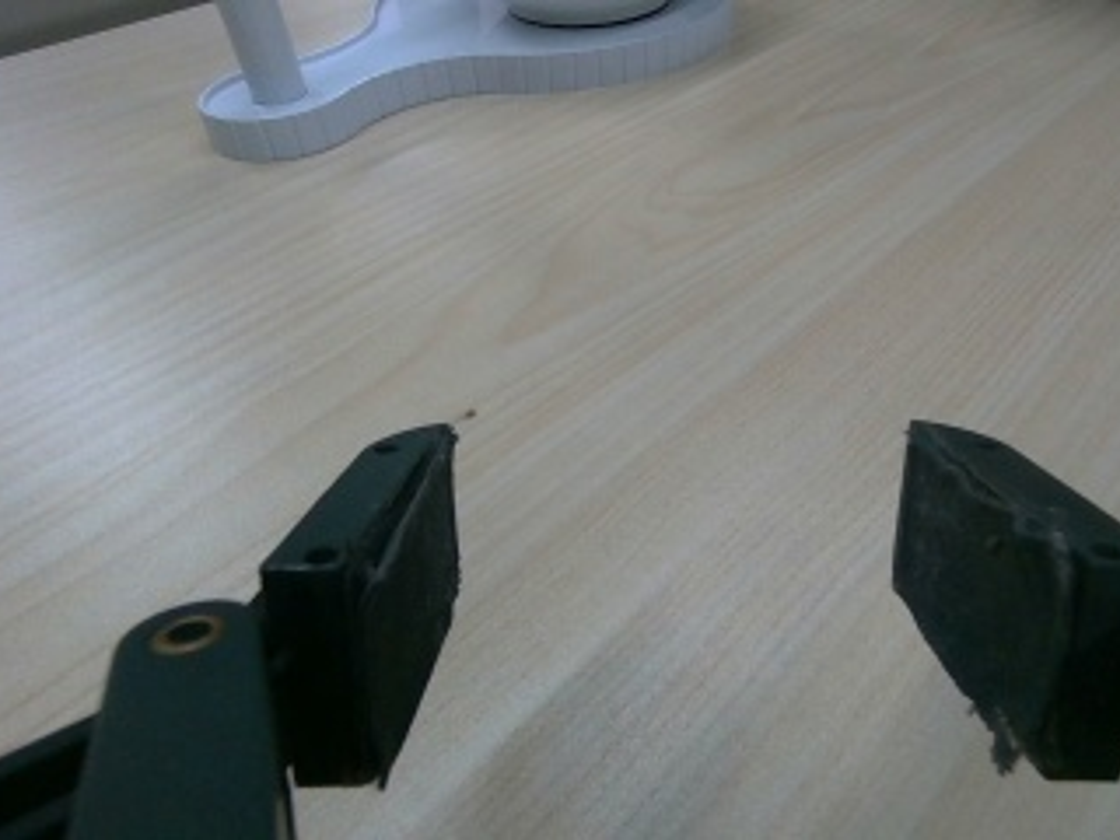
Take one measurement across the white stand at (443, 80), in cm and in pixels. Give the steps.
True size ≈ 16.4 cm
Endpoints: (225, 80), (645, 80)
Apparent size = 645 - 225 = 420 px
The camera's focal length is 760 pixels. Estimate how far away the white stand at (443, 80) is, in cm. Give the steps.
Depth = focal length × true size / apparent size = 760 × 16.4 / 420 = 29.7 cm
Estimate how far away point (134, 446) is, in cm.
17.2
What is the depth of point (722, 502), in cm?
15.6
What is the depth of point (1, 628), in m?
0.14
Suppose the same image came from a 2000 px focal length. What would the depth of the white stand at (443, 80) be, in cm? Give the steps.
Depth = focal length × true size / apparent size = 2000 × 16.4 / 420 = 78.1 cm
